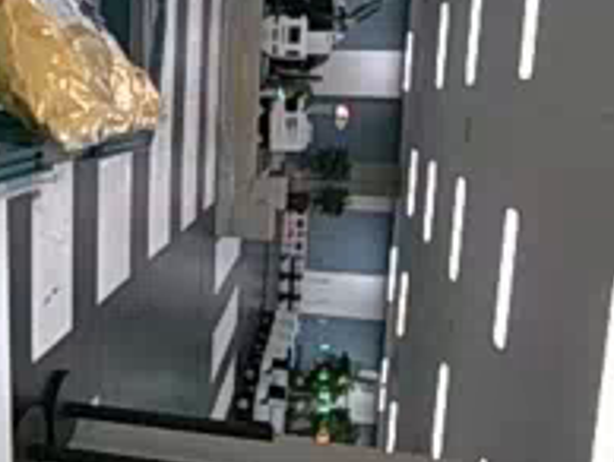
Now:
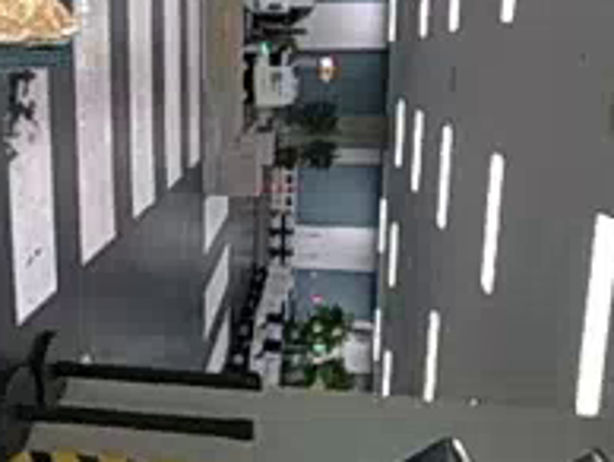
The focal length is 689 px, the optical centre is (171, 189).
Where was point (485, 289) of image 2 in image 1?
[497, 344]
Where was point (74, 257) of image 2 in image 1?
[90, 296]
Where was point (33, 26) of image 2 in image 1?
[135, 116]
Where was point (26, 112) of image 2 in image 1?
hidden
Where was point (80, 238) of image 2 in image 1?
[97, 277]
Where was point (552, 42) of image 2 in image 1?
[570, 101]
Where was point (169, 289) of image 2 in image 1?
[178, 331]
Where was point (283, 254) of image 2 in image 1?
[291, 299]
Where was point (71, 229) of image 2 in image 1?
[88, 267]
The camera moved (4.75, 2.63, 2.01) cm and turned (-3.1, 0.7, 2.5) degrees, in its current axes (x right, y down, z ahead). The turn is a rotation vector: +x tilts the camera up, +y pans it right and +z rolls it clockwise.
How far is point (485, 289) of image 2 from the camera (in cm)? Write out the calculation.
Same point in image 1: (497, 344)
Lens distortion: small
With the camera's turn undone = (497, 344) rotated by (3.1, -0.7, -2.5) degrees = (489, 291)
Shift in x = 489 - 485 = 4 px, too small to triangulate
Depth by eye ≈ 631.6 cm
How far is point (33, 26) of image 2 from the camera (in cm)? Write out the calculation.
Same point in image 1: (135, 116)
Lens distortion: small
With the camera's turn undone = (135, 116) rotated by (3.1, -0.7, -2.5) degrees = (122, 80)
Shift in x = 122 - 33 = 89 px
Pixels from centre = 122 - 171 = -49 px
Depth = (focal length * move right - pixels from centre * move ahead) / shift = (689 * 4.75 - (-49) * 2.01) / 89 = (3272.75 - (-98.49)) / 89 = 3371.24 / 89 = 37.9 cm
